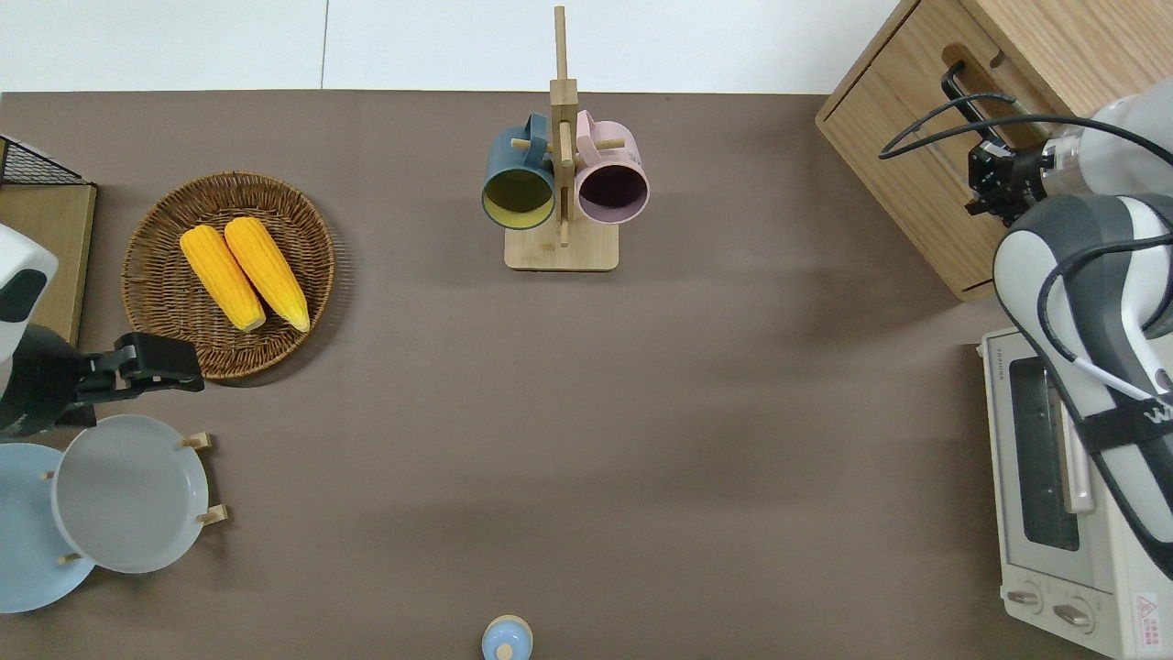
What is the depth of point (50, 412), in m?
0.393
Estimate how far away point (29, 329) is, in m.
0.386
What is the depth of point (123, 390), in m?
0.449
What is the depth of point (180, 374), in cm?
46.3
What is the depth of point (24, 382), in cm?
36.8
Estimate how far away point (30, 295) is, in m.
0.352
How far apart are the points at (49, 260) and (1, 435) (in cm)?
11.7
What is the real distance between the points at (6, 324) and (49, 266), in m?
0.037
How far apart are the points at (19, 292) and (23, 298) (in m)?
0.004
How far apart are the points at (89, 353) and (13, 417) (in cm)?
6.2
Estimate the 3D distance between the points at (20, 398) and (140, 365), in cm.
6.6
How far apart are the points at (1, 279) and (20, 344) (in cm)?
5.3
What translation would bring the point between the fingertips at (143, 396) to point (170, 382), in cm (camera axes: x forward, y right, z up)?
-4.7, 5.3, 1.5
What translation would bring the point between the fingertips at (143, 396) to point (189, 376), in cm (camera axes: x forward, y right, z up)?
-4.9, 6.8, 2.0
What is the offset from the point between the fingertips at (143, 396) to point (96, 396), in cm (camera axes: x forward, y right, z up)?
-8.5, 2.7, 0.9
